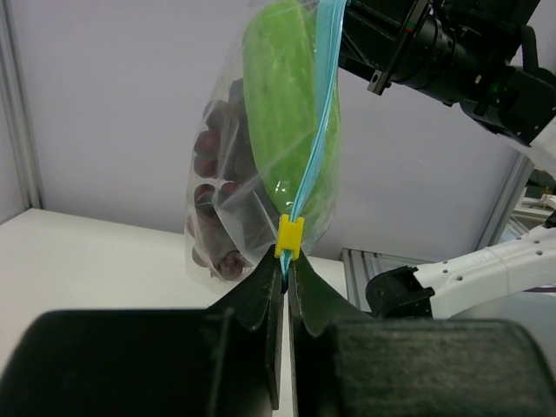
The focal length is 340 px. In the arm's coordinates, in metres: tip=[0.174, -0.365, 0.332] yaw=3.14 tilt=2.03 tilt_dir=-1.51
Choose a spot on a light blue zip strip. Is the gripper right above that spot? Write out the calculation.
Light blue zip strip: pixel (325, 82)
Spot straight below the gripper: (284, 252)
Gap right in the picture ≈ 0.010 m
Gap up in the picture ≈ 0.030 m
Picture right, in the arm's axes = (cos(yaw), sin(yaw)) = (cos(3.14), sin(3.14)) = (-1.000, 0.002)
Picture up, in the arm's axes = (-sin(yaw), cos(yaw)) = (-0.002, -1.000)
Move = gap right · picture right + gap up · picture up = 0.010 · (-1.000, 0.002) + 0.030 · (-0.002, -1.000) = (-0.010, -0.030) m
Goal = tip + move = (0.174, -0.365) + (-0.010, -0.030) = (0.164, -0.395) m
Length of the move = √((-0.010)² + (-0.030)²) = 0.032 m
Lined up (within 0.02 m)? 0.032 ≥ 0.02, so no
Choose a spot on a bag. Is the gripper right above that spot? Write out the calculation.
Bag: pixel (257, 132)
Spot straight below the gripper: (284, 252)
Gap right in the picture ≈ -0.018 m
Gap up in the picture ≈ 0.040 m
Picture right, in the arm's axes = (cos(yaw), sin(yaw)) = (cos(3.14), sin(3.14)) = (-1.000, 0.002)
Picture up, in the arm's axes = (-sin(yaw), cos(yaw)) = (-0.002, -1.000)
Move = gap right · picture right + gap up · picture up = -0.018 · (-1.000, 0.002) + 0.040 · (-0.002, -1.000) = (0.018, -0.040) m
Goal = tip + move = (0.174, -0.365) + (0.018, -0.040) = (0.192, -0.405) m
Length of the move = √(0.018² + (-0.040)²) = 0.044 m
Lined up (within 0.02 m)? 0.044 ≥ 0.02, so no
